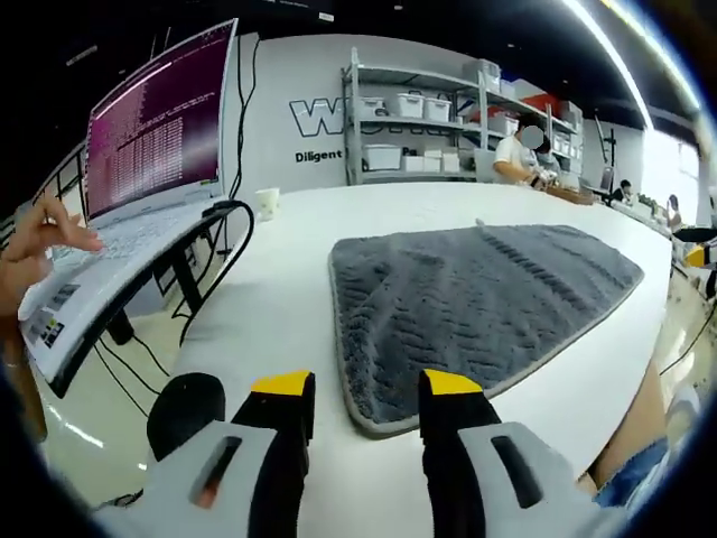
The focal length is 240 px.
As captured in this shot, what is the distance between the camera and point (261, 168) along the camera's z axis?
2314mm

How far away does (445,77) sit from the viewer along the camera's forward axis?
1.802 meters

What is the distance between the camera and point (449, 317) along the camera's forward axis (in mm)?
225

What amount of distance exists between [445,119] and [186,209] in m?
2.585

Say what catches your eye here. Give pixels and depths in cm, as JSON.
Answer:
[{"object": "grey towel", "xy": [472, 302], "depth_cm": 24.5}]

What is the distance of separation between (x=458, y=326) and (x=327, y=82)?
2.921m

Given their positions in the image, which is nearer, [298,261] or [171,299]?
[298,261]

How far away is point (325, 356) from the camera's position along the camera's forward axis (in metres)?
0.196

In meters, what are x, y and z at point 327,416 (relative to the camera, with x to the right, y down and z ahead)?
(-0.024, 0.104, 0.142)

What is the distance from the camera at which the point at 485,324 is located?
211 millimetres

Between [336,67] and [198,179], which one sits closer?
[198,179]

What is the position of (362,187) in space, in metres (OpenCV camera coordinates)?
(0.000, -0.359, 1.020)

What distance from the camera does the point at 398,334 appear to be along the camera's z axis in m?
0.210

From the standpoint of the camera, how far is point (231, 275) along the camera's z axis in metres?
0.342

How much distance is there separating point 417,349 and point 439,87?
127.12 inches

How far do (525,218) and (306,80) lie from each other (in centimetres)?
268.3

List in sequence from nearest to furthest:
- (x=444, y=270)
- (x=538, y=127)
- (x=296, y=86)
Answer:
(x=444, y=270), (x=538, y=127), (x=296, y=86)

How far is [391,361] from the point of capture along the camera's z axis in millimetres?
182
